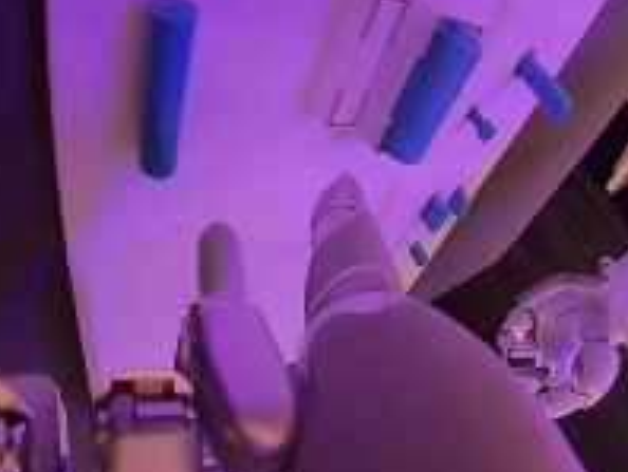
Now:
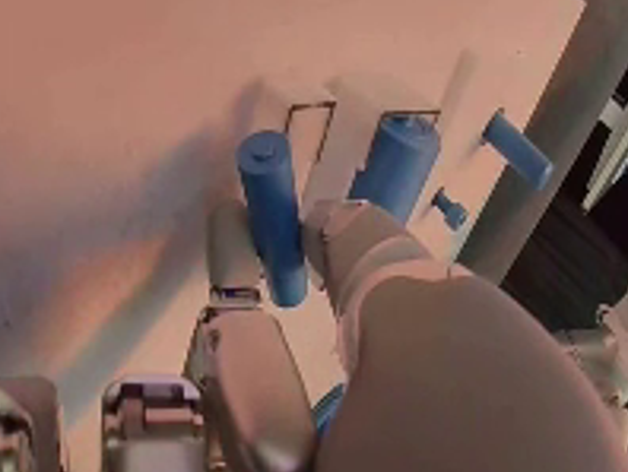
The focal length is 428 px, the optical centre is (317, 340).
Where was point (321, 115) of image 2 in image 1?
[398, 8]
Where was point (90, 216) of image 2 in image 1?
[227, 37]
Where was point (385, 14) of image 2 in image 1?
out of view
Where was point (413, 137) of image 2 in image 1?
[463, 41]
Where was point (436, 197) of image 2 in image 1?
[470, 112]
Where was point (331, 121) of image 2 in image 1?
[404, 15]
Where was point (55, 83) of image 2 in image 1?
out of view
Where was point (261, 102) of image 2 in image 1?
out of view
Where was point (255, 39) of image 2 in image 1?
out of view
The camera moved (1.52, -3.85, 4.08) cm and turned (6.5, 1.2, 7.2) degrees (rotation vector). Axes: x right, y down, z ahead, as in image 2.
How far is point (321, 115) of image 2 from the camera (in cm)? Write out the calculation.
Match in image 1: (398, 8)
Lens distortion: too large to triangulate
Estimated depth ≈ 11.8 cm
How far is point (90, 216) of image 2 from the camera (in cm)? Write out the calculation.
Match in image 1: (227, 37)
Lens distortion: too large to triangulate
Estimated depth ≈ 9.9 cm
